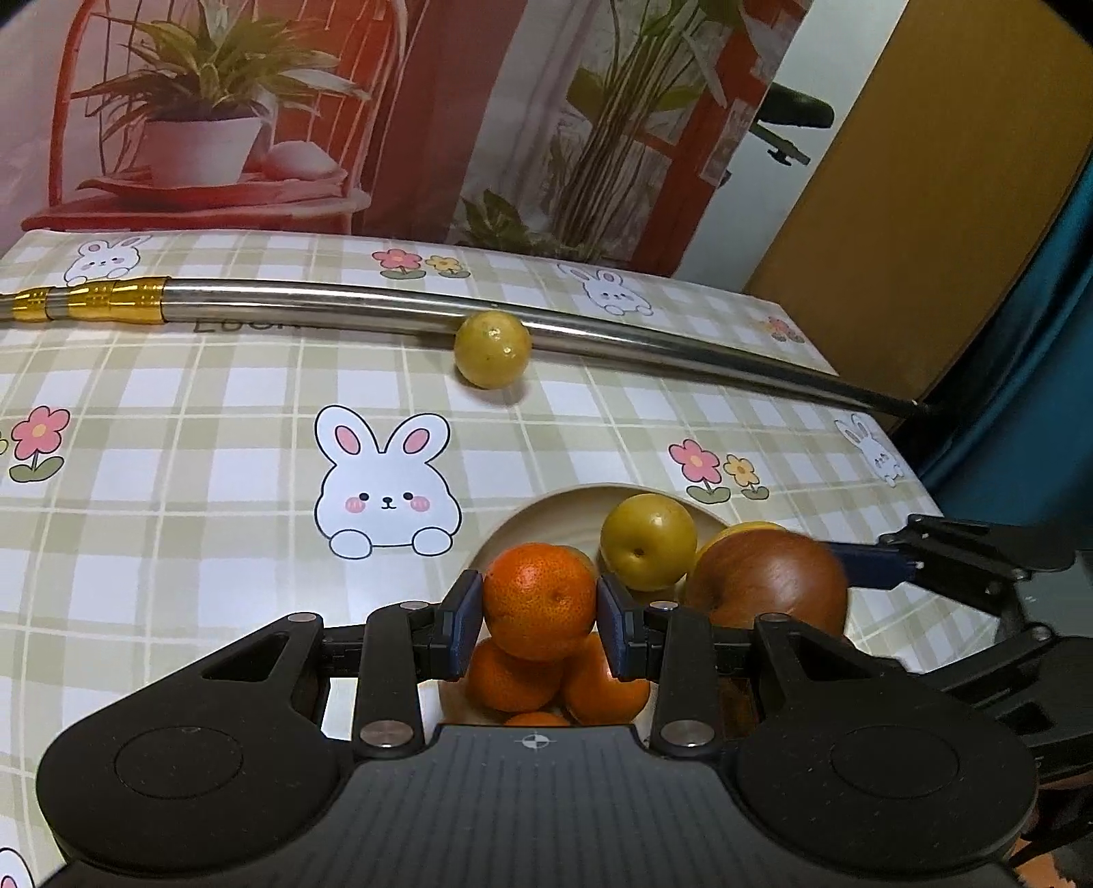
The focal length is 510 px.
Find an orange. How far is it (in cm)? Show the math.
Location: (537, 587)
Opposite edges: (536, 661), (541, 544)
Size in the image = √((541 - 536)² + (661 - 544)²) = 117 px
Actual size ≈ 3.5 cm
Depth = focal length × actual size / size in the image = 510 × 3.5 / 117 = 15.3 cm
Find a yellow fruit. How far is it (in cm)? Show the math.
Location: (491, 340)
Opposite edges: (492, 310), (492, 389)
Size in the image = 389 - 310 = 79 px
Actual size ≈ 4.8 cm
Depth = focal length × actual size / size in the image = 510 × 4.8 / 79 = 31.0 cm
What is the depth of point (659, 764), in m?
0.05
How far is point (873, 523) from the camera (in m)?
0.37
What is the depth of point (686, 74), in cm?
51.8
